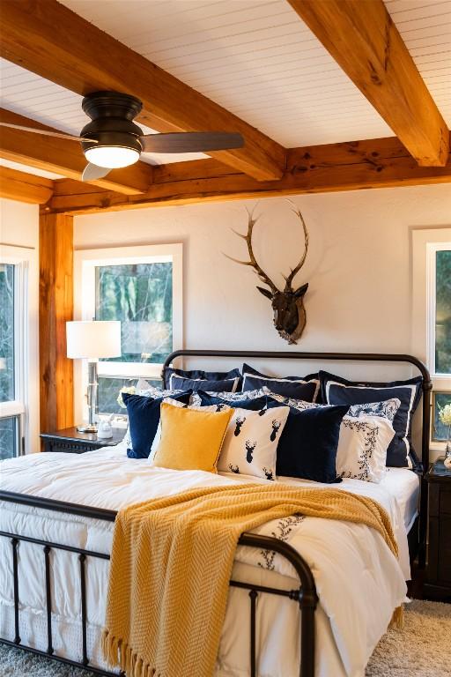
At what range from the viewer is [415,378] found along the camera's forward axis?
13.3 ft

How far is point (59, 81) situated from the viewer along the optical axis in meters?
2.48

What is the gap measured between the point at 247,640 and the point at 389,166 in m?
2.83

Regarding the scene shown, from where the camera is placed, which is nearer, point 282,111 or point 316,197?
point 282,111

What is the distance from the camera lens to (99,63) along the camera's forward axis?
244 cm

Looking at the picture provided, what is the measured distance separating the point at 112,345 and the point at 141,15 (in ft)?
9.19

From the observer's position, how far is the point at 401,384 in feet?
13.3

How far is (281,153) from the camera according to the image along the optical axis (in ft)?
13.9

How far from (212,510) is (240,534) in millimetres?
212

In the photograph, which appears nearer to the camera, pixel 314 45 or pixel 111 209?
pixel 314 45

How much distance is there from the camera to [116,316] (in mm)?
5363

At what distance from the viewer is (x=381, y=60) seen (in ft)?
7.57

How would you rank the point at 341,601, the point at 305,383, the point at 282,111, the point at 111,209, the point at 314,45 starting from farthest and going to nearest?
1. the point at 111,209
2. the point at 305,383
3. the point at 282,111
4. the point at 314,45
5. the point at 341,601

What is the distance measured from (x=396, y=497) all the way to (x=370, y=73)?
2033mm

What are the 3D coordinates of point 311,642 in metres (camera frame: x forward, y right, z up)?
(2.11, 0.27, -0.96)

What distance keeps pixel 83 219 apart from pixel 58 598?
337 centimetres

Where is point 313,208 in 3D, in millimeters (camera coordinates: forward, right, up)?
(4453, 587, 871)

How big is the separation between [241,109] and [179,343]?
1988 millimetres

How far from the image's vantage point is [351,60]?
2.19 metres

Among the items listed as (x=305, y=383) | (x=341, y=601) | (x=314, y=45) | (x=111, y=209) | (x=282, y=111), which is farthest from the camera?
(x=111, y=209)

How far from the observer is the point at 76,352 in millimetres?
4828

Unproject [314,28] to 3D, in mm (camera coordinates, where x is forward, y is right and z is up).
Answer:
(1952, 263, 910)

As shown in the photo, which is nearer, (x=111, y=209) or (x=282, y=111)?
(x=282, y=111)
